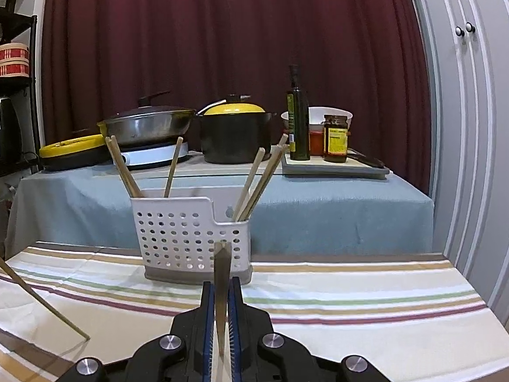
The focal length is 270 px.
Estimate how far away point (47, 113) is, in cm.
107.7
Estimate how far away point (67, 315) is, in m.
0.356
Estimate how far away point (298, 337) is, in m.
0.301
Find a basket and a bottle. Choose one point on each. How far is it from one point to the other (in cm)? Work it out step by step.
Basket: at (179, 229), depth: about 40.7 cm
Bottle: at (298, 106), depth: about 65.3 cm
Difference across the image: about 42.3 cm
Depth difference = 65.3 - 40.7 = 24.6 cm
Total distance = sqrt(difference across the image^2 + depth difference^2) = sqrt(42.3^2 + 24.6^2) = 48.9 cm
